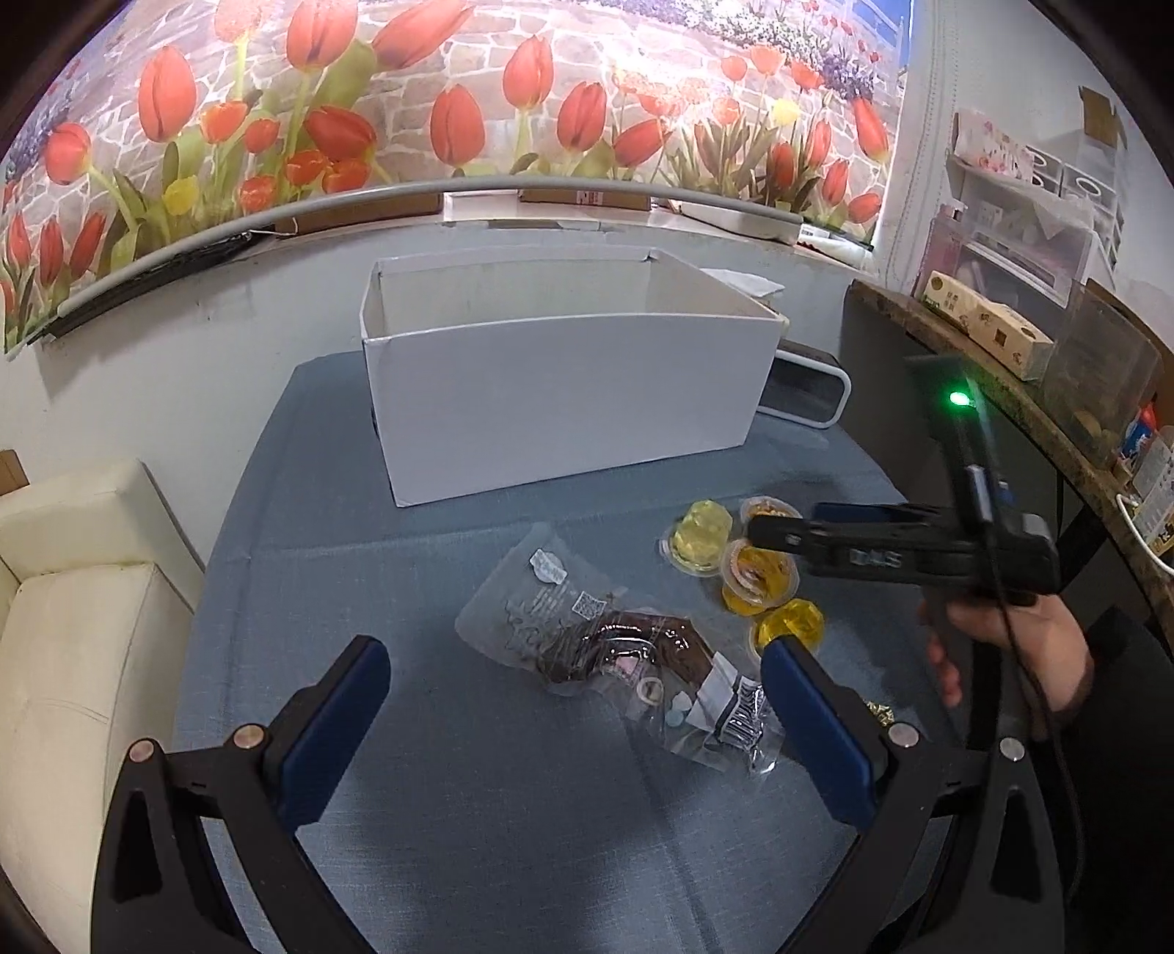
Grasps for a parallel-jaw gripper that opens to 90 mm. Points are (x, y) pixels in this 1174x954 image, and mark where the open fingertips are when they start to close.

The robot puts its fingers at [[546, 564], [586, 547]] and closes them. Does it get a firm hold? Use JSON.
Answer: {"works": false, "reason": "finger_hits_object"}

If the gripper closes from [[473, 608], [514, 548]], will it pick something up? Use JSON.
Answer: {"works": false, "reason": "misses"}

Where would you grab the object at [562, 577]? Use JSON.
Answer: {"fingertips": [[520, 587], [575, 559]]}

